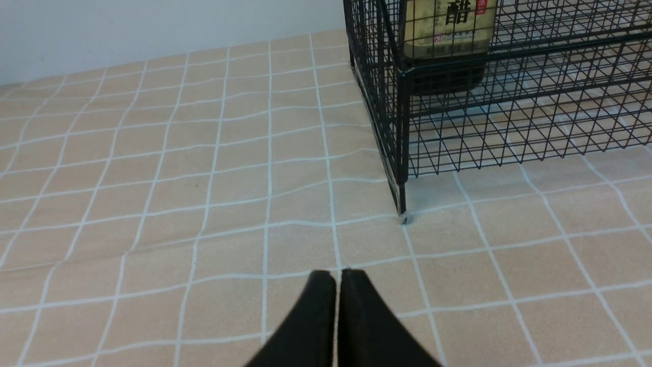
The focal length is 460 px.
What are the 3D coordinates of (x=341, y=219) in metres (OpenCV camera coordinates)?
(0.009, 0.021, 0.321)

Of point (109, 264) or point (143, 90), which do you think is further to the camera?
point (143, 90)

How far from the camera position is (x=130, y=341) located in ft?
0.872

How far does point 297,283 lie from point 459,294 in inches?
3.85

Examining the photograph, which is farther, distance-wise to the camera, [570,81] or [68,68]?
[68,68]

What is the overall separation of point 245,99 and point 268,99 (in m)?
0.024

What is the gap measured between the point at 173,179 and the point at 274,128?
0.100m

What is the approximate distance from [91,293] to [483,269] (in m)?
0.245

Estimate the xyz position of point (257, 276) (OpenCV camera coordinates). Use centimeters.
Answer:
(-4.5, 5.5, 29.0)

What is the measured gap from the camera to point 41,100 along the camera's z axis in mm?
520

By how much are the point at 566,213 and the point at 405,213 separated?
10.3 centimetres

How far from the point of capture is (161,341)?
262mm

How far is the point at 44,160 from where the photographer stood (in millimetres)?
424

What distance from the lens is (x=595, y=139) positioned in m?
0.358

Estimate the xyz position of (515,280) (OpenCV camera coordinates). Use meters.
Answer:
(0.109, 0.053, 0.269)

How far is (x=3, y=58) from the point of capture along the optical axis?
55.6 cm

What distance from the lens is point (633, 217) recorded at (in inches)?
11.52

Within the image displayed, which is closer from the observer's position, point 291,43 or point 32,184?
point 32,184

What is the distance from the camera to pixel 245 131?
0.424m

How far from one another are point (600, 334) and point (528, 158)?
0.481 ft

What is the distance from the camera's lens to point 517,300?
0.258 m
